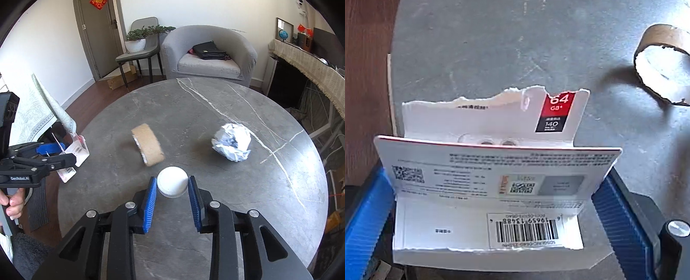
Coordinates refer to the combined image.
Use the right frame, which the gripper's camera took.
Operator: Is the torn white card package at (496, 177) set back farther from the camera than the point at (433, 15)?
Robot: no
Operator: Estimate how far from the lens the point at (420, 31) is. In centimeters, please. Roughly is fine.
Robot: 17 cm, roughly.
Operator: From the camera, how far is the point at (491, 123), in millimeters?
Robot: About 129 mm.
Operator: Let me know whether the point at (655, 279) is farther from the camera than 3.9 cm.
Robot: yes
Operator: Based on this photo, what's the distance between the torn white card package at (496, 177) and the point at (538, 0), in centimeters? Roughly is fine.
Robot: It's about 15 cm.
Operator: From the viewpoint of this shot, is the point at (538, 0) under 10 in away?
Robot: yes
